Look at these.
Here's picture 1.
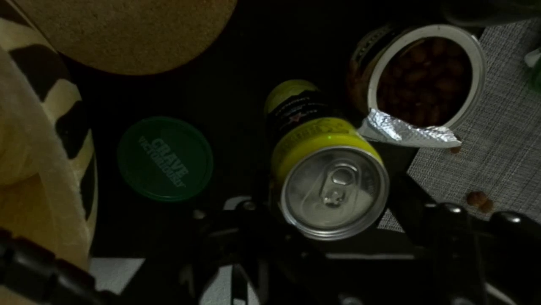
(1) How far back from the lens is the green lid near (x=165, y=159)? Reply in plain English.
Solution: 29.0 cm, roughly.
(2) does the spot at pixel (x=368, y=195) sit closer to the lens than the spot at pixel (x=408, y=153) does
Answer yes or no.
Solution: Yes
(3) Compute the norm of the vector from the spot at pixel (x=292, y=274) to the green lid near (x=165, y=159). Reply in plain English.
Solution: Around 23.4 cm, point to point.
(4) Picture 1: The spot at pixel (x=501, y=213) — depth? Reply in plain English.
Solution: Its depth is about 11.7 cm.
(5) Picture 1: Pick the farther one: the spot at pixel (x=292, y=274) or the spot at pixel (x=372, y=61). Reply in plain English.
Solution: The spot at pixel (x=372, y=61) sits farther back.
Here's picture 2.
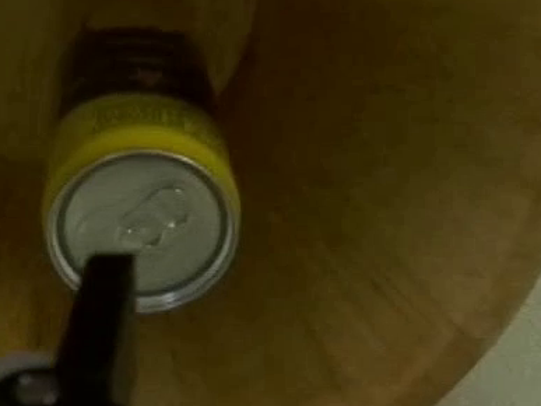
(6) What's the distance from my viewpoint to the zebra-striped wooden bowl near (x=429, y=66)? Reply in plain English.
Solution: Its depth is about 33.4 cm.
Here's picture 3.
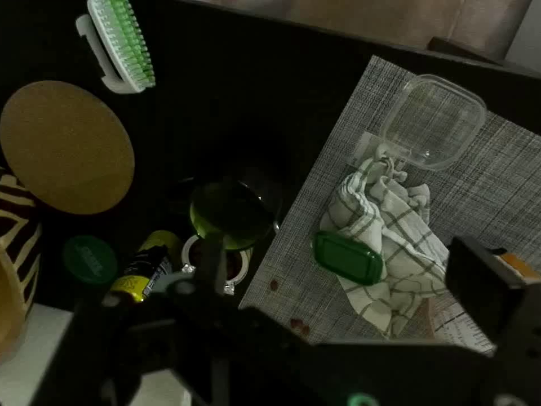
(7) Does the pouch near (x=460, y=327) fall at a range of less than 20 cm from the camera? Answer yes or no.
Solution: No
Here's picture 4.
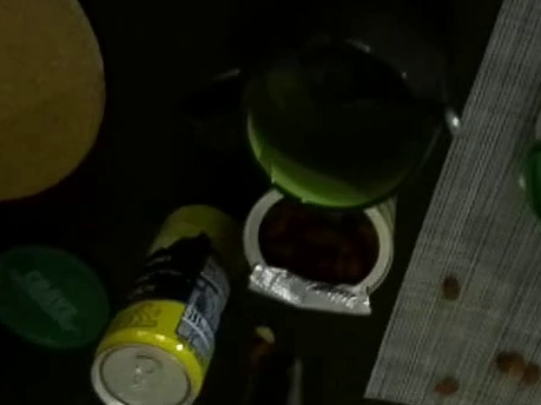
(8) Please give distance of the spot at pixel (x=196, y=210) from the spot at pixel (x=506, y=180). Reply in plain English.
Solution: Straight line: 19.3 cm.
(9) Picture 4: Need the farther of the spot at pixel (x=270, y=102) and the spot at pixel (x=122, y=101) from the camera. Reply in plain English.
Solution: The spot at pixel (x=122, y=101).
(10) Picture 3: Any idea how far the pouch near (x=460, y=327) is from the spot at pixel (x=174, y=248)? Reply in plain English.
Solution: I'd say 35.7 cm.
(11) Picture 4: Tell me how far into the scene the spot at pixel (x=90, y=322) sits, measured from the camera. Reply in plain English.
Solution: Its depth is about 62.3 cm.
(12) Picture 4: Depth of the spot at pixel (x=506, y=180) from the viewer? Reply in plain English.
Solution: The depth is 51.7 cm.
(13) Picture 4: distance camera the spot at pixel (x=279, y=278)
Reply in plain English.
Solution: Roughly 50.6 cm.
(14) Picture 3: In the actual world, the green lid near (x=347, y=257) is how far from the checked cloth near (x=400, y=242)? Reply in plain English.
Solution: Around 6.5 cm, point to point.
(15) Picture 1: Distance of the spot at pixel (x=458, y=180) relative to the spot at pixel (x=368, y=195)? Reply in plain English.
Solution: The distance is about 22.7 cm.
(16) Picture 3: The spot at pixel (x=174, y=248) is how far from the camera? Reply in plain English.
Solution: The depth is 55.4 cm.
